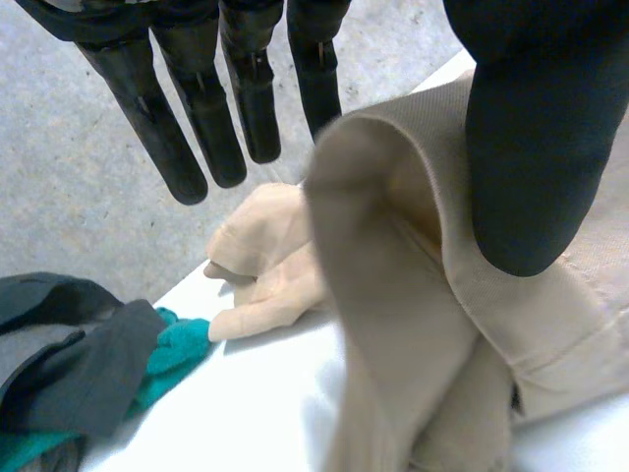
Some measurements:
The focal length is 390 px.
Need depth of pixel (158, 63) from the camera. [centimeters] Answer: 57.2 cm
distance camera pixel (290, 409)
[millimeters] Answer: 233 mm
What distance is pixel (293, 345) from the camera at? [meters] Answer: 0.285 m
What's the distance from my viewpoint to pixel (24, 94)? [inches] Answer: 20.3 in
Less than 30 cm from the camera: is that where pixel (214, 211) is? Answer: no
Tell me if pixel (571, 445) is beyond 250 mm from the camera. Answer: no
